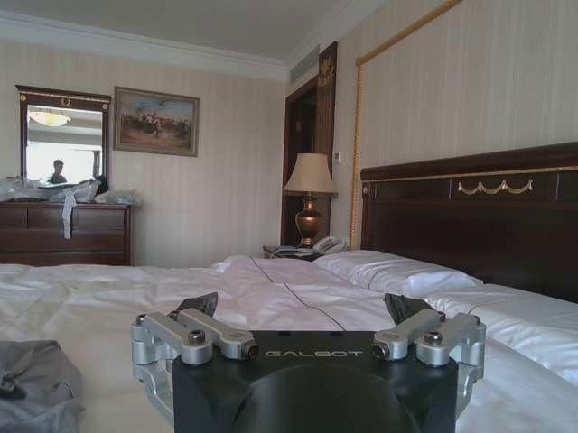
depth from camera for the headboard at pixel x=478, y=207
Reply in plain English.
I'd estimate 1.53 m.
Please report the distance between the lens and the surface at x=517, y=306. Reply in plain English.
I'd say 1.04 m.
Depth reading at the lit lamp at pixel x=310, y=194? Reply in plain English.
Looks like 2.73 m.
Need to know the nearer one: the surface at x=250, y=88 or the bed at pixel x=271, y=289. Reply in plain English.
Going with the bed at pixel x=271, y=289.
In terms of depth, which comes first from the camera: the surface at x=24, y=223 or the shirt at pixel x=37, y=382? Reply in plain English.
The nearer one is the shirt at pixel x=37, y=382.
